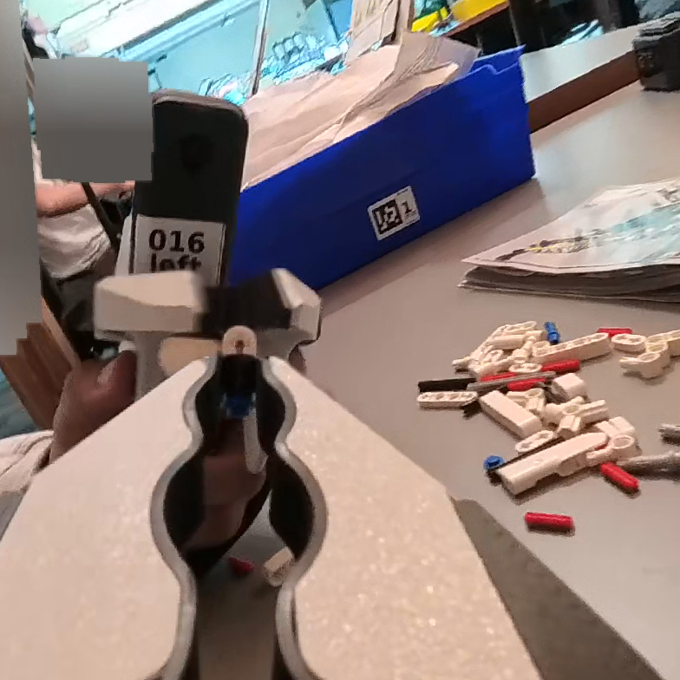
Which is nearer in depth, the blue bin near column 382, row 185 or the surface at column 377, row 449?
surface at column 377, row 449

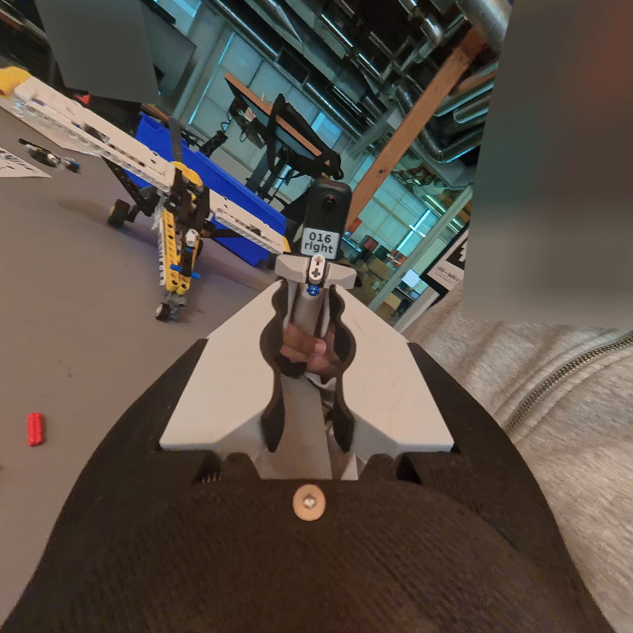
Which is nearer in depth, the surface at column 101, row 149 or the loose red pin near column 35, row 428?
loose red pin near column 35, row 428

